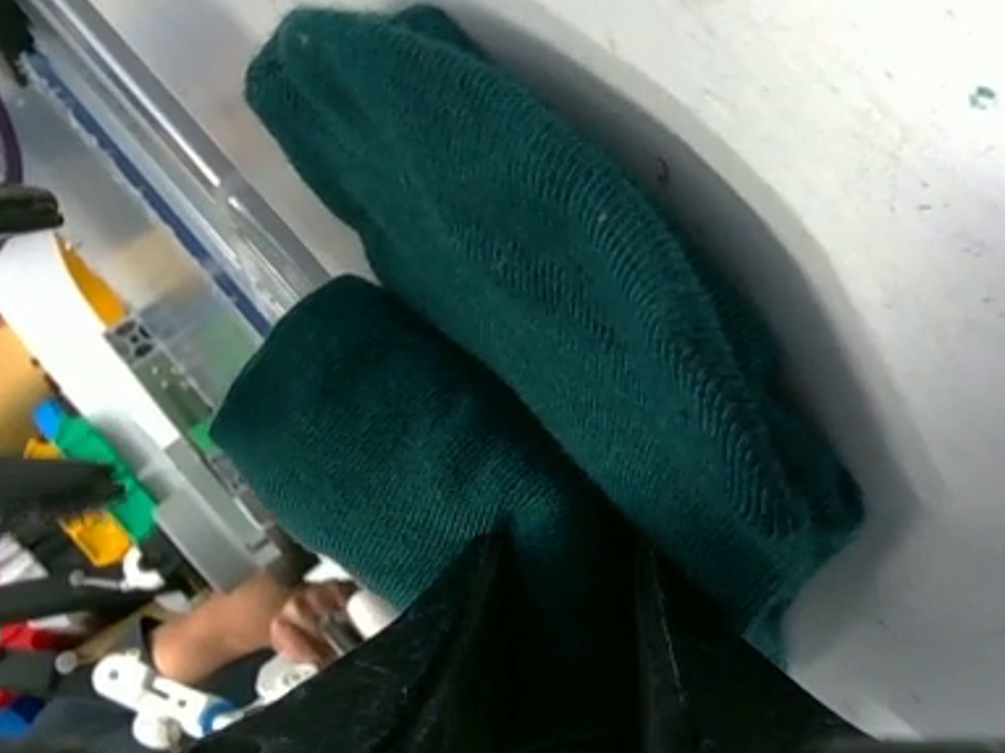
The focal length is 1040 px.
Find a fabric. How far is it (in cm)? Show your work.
Position in the image: (494, 219)
Edge pixels: (288, 18), (836, 550)
Apparent size = √((836 − 288)² + (550 − 18)²) = 764 px
True size ≈ 7.9 cm
Depth = focal length × true size / apparent size = 1040 × 7.9 / 764 = 10.8 cm
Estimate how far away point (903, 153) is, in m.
0.068
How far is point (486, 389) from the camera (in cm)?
13.8
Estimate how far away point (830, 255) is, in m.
0.081
